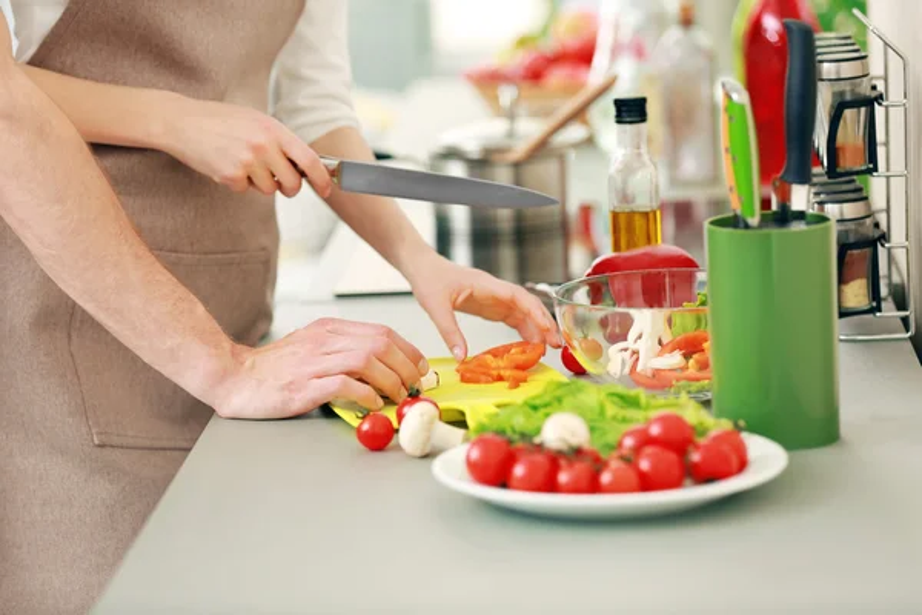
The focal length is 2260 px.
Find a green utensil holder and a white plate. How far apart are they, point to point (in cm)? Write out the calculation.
Green utensil holder: pixel (775, 326), depth ≈ 171.2 cm
White plate: pixel (613, 505), depth ≈ 157.3 cm
Offset across the image ≈ 18.0 cm
Depth offset = 171.2 - 157.3 = 13.9 cm
Straight-line distance = sqrt(offset across the image^2 + depth offset^2) = sqrt(18.0^2 + 13.9^2) = 22.7 cm
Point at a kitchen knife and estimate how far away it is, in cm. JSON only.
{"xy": [431, 185], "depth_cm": 201.4}
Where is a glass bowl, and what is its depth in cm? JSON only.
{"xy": [640, 329], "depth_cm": 187.2}
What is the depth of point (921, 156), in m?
2.09
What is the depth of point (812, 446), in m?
1.75
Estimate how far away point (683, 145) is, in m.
3.37
